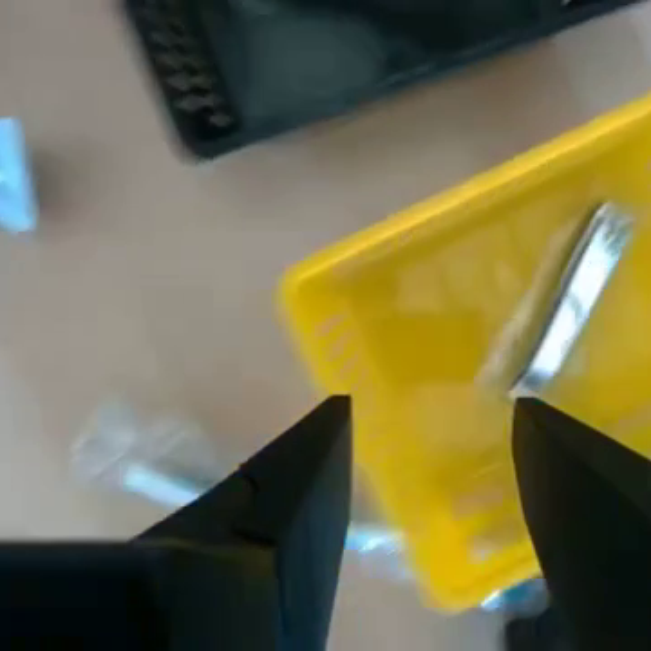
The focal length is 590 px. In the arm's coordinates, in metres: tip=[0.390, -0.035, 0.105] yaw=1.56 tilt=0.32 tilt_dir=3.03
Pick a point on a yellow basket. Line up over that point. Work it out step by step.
Yellow basket: at (586, 344)
Going straight down, the gripper lands at: (402, 358)
Offset right in the image ~ 0.072 m
Offset up in the image ~ 0.006 m
Image right, in the arm's axes = (cos(yaw), sin(yaw)) = (cos(1.56), sin(1.56)) = (0.011, 1.000)
Image up, in the arm's axes = (-sin(yaw), cos(yaw)) = (-1.000, 0.011)
Move = offset right * image right + offset up * image up = 0.072 * (0.011, 1.000) + 0.006 * (-1.000, 0.011) = (-0.005, 0.072) m
New position = tip + move = (0.390, -0.035) + (-0.005, 0.072) = (0.385, 0.037) m
Length of the move = sqrt((-0.005)**2 + 0.072**2) = 0.072 m
Lined up before the move (within 0.02 m)? 0.072 >= 0.02, so no
